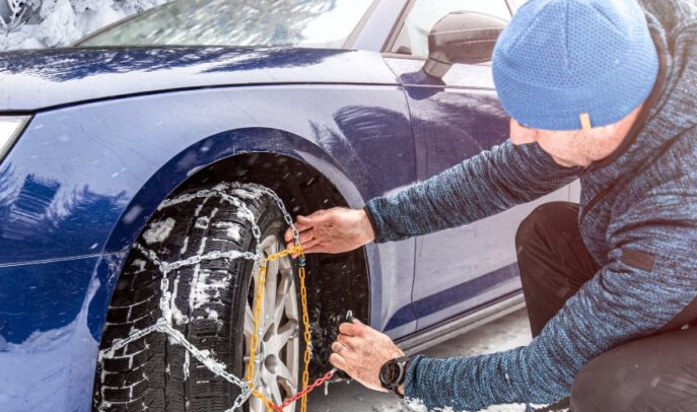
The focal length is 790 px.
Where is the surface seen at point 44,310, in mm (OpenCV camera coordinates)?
(-503, 172, 1307)

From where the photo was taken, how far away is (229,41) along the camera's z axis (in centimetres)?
228

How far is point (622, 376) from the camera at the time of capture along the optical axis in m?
1.39

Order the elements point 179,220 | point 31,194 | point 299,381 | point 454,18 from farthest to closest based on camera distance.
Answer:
point 454,18 > point 299,381 > point 179,220 > point 31,194

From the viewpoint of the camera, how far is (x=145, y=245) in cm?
151

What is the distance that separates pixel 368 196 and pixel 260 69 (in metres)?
0.42

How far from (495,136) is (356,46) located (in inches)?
22.8

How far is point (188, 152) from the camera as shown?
1.47 metres

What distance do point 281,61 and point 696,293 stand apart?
3.34ft

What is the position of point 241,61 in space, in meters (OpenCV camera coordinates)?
(-0.23, -0.32, 1.75)

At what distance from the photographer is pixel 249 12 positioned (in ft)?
7.98

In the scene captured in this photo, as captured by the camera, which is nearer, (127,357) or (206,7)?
(127,357)

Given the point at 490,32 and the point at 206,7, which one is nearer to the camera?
the point at 490,32

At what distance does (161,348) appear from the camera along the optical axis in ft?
4.76

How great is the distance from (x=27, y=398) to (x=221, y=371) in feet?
1.11

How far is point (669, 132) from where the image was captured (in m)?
1.27

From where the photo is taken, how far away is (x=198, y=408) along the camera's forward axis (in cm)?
147

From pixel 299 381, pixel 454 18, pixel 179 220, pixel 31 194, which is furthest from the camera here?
pixel 454 18

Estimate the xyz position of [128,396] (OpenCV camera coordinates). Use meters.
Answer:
(-0.41, 0.35, 1.46)

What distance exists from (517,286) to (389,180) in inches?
36.3

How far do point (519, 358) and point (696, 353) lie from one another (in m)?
0.30

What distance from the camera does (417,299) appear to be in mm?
2191

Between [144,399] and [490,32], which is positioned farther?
[490,32]
